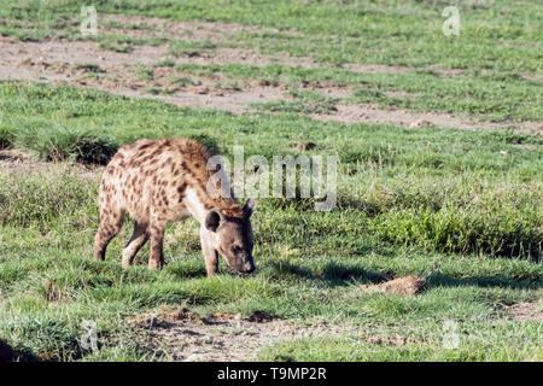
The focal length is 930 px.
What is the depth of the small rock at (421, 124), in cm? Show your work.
Edge pixels: (409, 125), (433, 124)
Actual size ~ 37.5 cm
Size in the image = sqrt((433 - 409)**2 + (125 - 124)**2) = 24 px
Distance = focal length * actual size / size in the image = 930 * 37.5 / 24 = 1453.1 cm
